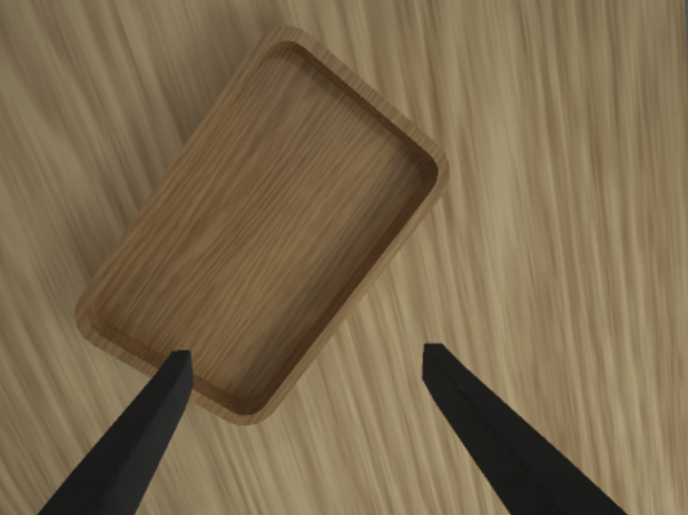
(1) Is the tray located at (266, 228) at less than 20 inches from the camera?
Options: No | Yes
Solution: Yes
(2) In this photo, does the spot at (457, 486) lie less than 7 inches from the point the shot was taken from?
Options: No | Yes
Solution: No
(3) The spot at (403, 401) — depth?
Options: 6 inches | 12 inches | 8 inches | 18 inches
Solution: 12 inches
(4) Work out how far the spot at (681, 390) is from the camera's viewpoint.
Options: 7 inches | 14 inches
Solution: 14 inches
(5) What distance is the spot at (471, 107) from the camera at?
Options: 22 inches | 11 inches | 43 inches
Solution: 11 inches
(6) the depth at the spot at (633, 249)?
Options: 13 inches | 8 inches
Solution: 13 inches
(7) In this picture, how far from the camera is the spot at (367, 298)?
Options: 29 inches | 11 inches | 18 inches
Solution: 11 inches
(8) I want to know how far the spot at (471, 107) is from the spot at (457, 486).
Options: 34 inches | 10 inches | 6 inches | 19 inches
Solution: 10 inches
